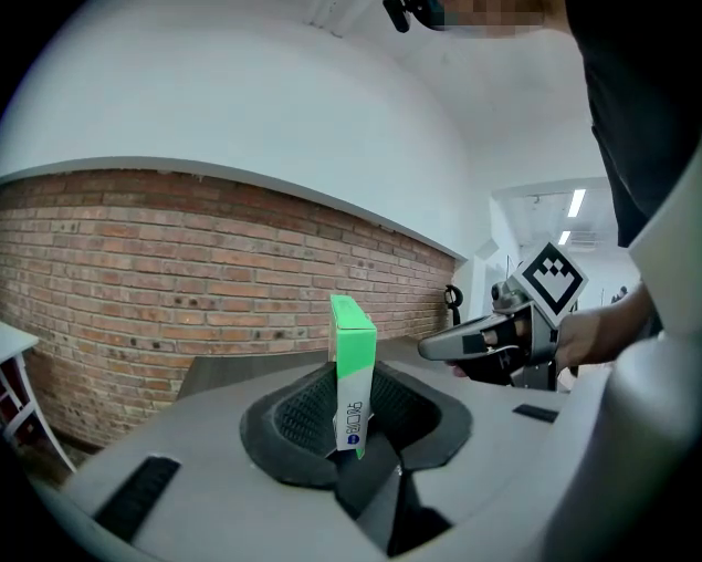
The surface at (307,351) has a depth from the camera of 740 mm.
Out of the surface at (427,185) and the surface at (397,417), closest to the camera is the surface at (397,417).
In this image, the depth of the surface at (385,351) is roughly 840 mm.
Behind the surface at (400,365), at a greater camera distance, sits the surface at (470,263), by 698 mm.
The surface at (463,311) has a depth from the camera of 1380 mm.
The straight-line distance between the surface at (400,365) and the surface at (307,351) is 432 mm.
